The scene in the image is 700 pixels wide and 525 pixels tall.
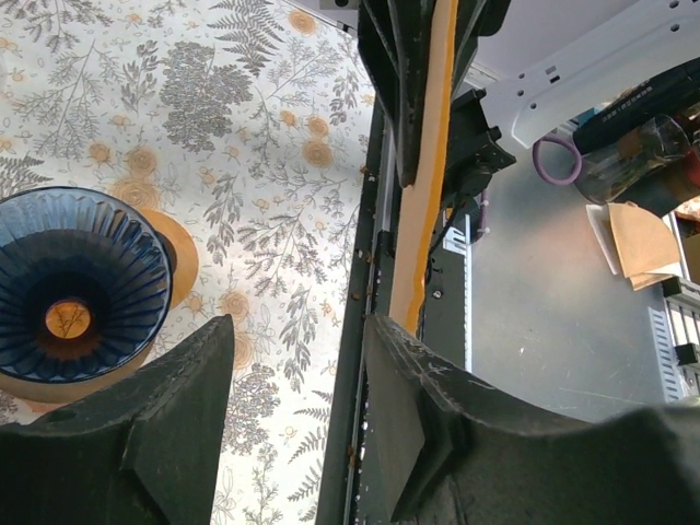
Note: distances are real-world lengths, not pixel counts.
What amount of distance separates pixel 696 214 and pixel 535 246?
240.7 cm

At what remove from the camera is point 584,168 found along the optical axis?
78.9 cm

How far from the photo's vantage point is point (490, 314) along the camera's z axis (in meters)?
0.593

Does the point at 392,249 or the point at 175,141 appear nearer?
the point at 175,141

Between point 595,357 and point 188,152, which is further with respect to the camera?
point 595,357

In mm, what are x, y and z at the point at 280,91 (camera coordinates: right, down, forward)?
(-87, -211, 575)

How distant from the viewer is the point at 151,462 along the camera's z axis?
68 millimetres

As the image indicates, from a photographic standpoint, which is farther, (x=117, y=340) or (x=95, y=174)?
(x=95, y=174)

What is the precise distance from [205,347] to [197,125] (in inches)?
17.71

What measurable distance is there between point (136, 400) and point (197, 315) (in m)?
0.364

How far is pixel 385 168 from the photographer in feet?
1.994

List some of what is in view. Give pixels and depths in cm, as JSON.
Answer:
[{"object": "blue ribbed dripper", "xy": [57, 287], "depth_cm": 25.9}]

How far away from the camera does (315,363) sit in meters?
0.460

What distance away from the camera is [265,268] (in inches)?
18.65

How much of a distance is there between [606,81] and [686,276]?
0.584 meters

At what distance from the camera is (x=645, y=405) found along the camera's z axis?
665 mm

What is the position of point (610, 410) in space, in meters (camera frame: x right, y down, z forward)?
(0.332, 0.190, 0.628)

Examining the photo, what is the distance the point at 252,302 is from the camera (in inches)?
17.86
